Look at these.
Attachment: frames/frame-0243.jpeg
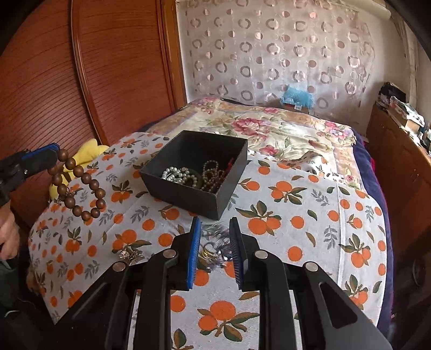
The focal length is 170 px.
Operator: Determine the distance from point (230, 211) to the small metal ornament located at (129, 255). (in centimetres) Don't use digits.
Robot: sixteen centimetres
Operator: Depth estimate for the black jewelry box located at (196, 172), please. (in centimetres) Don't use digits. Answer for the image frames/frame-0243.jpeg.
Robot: twenty-eight centimetres
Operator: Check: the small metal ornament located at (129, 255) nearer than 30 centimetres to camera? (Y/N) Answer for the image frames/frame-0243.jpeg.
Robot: Y
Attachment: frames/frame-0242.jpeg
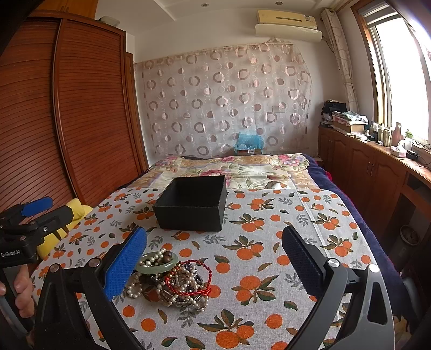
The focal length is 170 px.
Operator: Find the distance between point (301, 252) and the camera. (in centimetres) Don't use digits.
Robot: eight centimetres
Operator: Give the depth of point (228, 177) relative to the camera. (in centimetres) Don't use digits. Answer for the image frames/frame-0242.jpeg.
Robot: one hundred twenty centimetres
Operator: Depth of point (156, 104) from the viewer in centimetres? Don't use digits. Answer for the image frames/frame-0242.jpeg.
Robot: two hundred four centimetres
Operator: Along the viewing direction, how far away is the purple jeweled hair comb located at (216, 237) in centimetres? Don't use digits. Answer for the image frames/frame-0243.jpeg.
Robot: twenty-one centimetres
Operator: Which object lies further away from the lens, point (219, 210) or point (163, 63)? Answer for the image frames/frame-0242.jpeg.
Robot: point (163, 63)
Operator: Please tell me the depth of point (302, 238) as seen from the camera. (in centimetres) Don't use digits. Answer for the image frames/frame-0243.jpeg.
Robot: nineteen centimetres
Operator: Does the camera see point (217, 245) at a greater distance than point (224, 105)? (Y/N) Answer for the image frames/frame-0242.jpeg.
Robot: N
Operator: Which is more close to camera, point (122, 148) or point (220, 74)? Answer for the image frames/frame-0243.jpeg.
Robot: point (122, 148)
